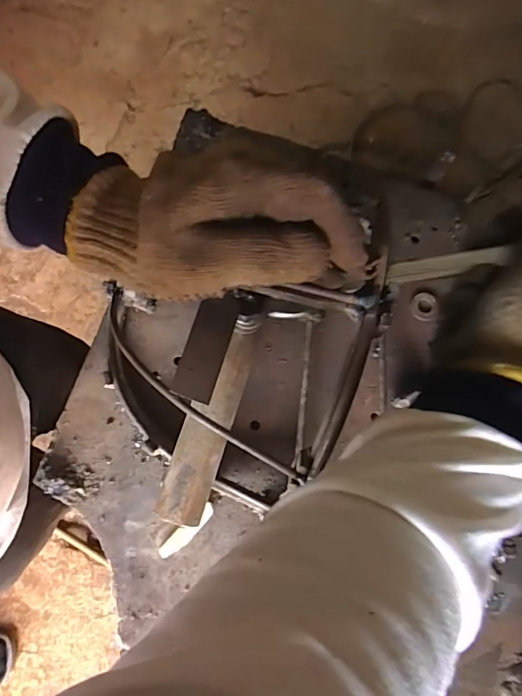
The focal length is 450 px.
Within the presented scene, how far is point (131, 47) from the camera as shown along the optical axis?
4.477 feet

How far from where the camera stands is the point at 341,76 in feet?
4.436

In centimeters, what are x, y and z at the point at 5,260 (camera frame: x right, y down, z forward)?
(-69.8, -23.8, 123.6)

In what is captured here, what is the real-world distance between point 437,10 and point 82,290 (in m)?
1.314

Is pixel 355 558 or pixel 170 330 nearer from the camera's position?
pixel 355 558

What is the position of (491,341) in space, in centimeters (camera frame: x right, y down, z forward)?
(12.6, -0.3, 24.7)

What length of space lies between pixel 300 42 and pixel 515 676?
5.059ft

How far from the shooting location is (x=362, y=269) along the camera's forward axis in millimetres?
237

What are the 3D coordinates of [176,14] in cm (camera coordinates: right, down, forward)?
(-26.8, -105.6, 143.3)

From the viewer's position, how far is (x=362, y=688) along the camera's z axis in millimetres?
152

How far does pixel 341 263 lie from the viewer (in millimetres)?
238

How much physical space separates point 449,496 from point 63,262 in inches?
49.87

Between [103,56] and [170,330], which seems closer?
[170,330]

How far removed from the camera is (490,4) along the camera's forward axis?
51.31 inches

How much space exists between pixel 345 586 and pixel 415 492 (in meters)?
0.051

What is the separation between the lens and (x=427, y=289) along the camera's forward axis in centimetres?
38.7

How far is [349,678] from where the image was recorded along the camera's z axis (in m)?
0.154

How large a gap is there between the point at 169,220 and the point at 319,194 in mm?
73

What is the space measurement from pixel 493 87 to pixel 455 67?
0.123m

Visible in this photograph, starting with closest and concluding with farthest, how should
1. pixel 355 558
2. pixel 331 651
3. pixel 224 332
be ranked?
pixel 331 651 < pixel 355 558 < pixel 224 332

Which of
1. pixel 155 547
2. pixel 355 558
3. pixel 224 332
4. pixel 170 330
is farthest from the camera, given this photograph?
pixel 170 330

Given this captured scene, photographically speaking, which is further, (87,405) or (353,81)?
(353,81)

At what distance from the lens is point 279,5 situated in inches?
54.77
